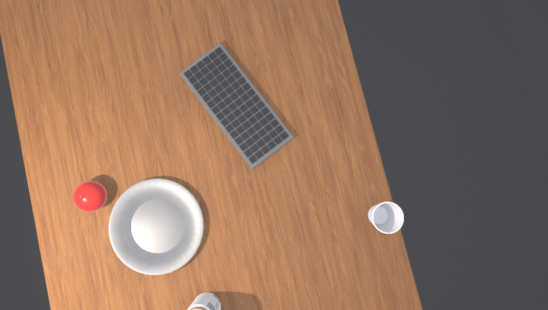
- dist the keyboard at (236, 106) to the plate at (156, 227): 0.352 m.
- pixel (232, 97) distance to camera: 0.899 m.
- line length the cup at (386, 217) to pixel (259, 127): 0.375 m.
